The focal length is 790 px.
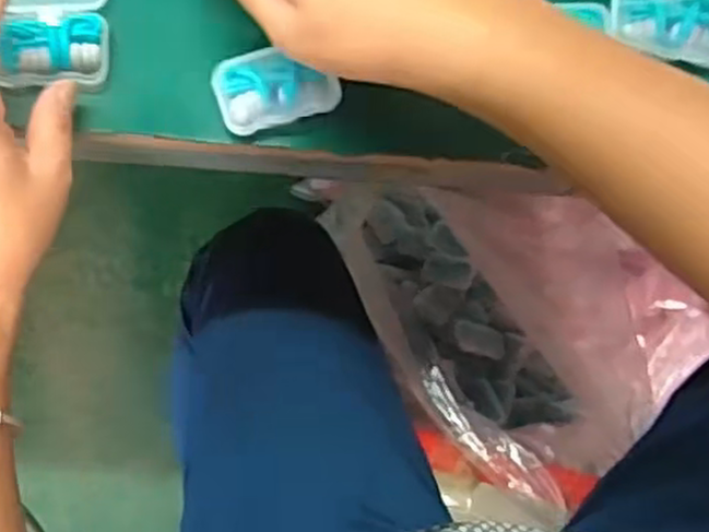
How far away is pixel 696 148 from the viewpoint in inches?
12.16

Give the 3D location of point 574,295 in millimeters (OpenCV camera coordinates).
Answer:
(268, 46, 1084)

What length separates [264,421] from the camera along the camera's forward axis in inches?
20.35

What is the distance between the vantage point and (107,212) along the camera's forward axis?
1.122 m

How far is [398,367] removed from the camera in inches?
25.97

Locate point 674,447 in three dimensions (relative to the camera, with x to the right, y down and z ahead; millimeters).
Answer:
(224, 136, 613)

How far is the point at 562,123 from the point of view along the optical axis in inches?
12.68

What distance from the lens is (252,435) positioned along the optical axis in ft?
1.691

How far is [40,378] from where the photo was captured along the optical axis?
1.089m

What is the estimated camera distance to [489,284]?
0.937m

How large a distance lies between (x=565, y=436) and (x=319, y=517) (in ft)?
1.133

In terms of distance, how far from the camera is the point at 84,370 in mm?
1135

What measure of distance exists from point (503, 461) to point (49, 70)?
416 millimetres

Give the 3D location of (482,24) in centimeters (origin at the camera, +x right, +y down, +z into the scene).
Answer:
(4.3, -8.5, 31.6)
